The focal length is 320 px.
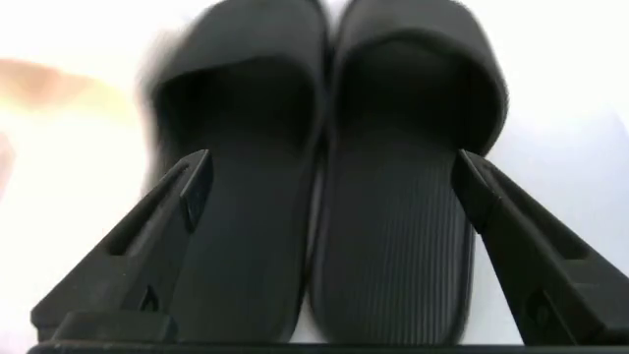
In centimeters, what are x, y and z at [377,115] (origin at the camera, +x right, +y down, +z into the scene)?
(4.5, -4.1, 22.0)

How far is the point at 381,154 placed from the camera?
0.21 metres

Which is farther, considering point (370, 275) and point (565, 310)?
point (370, 275)

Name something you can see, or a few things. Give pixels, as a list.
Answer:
- black slippers (328, 197)

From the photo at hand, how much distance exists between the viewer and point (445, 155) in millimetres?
208

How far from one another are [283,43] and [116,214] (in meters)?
0.17

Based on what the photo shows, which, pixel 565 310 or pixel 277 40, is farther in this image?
pixel 277 40

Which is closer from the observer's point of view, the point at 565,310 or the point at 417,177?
the point at 565,310

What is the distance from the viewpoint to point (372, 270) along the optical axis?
0.19 metres

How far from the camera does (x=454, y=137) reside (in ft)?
0.69

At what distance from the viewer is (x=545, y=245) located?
8.0cm

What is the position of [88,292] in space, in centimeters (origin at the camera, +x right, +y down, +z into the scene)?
(-4.6, 2.4, 6.6)

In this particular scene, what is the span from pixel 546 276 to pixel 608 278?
1.1 cm

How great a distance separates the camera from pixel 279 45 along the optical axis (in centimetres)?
17.3

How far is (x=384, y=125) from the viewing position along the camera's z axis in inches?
8.63

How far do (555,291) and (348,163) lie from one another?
148 millimetres

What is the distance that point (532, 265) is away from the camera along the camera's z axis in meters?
0.08
